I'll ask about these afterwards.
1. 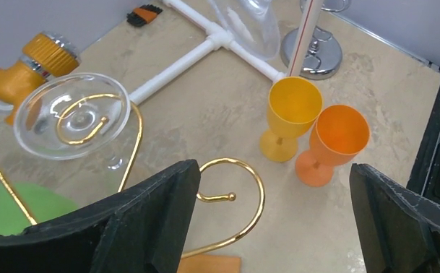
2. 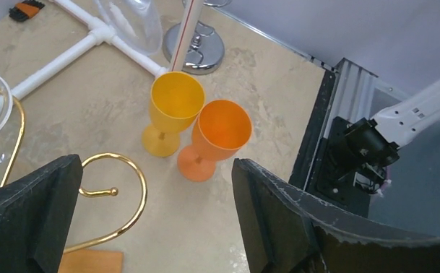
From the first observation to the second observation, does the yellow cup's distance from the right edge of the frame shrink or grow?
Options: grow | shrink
grow
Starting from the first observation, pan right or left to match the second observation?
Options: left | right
right
